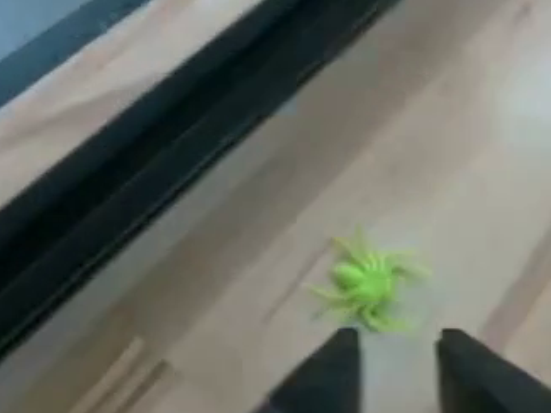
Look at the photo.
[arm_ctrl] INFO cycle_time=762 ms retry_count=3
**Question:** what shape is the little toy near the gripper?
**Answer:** It's spider-shaped, with a rounded body and thin legs splayed out around it.

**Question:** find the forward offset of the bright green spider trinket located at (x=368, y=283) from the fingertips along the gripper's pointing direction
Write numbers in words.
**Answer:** forty-six millimetres

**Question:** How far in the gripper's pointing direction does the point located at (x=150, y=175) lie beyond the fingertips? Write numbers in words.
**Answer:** thirty-three millimetres

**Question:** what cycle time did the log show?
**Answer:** 762 ms

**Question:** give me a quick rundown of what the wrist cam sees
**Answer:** A bright green toy spider sits on a light wood-grain surface. A thick black bar cuts diagonally across the upper left, and two dark gripper fingers poke in at the bottom. The image is fairly blurry.

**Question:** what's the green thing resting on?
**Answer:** the light wood-grain surface

